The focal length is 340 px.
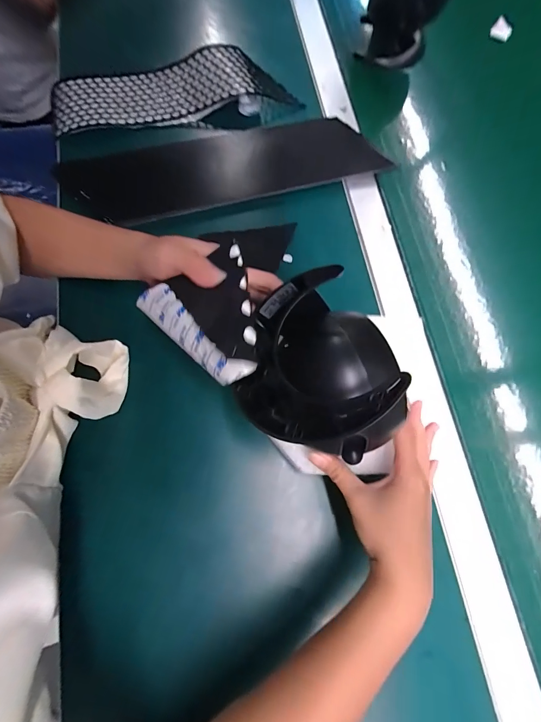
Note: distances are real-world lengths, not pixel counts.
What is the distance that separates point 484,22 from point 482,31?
2.0 cm

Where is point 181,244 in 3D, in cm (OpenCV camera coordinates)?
(-6.9, -9.0, 26.0)

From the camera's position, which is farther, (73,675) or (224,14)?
(224,14)

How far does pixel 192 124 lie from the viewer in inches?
17.74

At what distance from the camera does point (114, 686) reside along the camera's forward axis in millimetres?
257

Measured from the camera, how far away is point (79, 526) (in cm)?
29.7

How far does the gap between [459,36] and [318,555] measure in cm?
73.1

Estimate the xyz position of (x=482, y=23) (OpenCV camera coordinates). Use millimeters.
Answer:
(332, -529, 526)

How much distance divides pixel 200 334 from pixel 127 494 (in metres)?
0.18

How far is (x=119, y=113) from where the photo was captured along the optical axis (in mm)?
442

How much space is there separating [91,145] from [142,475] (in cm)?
41.2

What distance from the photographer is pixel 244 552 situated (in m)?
0.32

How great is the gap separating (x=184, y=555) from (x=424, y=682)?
0.777 ft

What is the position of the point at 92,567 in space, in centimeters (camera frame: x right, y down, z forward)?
(-15.2, 17.6, 28.6)

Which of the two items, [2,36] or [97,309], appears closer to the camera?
[97,309]

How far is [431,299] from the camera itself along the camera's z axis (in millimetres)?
385

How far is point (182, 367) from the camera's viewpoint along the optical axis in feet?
1.20

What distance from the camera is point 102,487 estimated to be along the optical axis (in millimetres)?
316

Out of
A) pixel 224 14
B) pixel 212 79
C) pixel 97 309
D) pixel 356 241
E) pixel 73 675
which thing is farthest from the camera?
pixel 224 14

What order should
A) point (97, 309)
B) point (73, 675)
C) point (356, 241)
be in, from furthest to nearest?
point (356, 241) → point (97, 309) → point (73, 675)

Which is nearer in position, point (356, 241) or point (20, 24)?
point (356, 241)

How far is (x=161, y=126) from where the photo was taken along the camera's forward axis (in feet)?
1.45

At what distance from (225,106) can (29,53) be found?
0.48 metres
